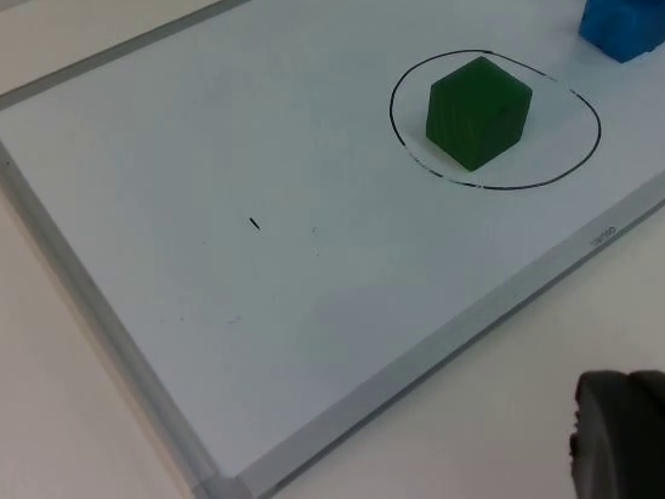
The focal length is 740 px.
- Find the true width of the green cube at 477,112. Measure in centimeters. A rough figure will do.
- ~7 centimeters
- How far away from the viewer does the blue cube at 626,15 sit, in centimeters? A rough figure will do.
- ~57 centimeters
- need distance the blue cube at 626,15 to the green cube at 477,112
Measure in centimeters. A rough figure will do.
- ~17 centimeters
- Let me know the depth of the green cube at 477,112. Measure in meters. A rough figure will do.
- ~0.50 meters
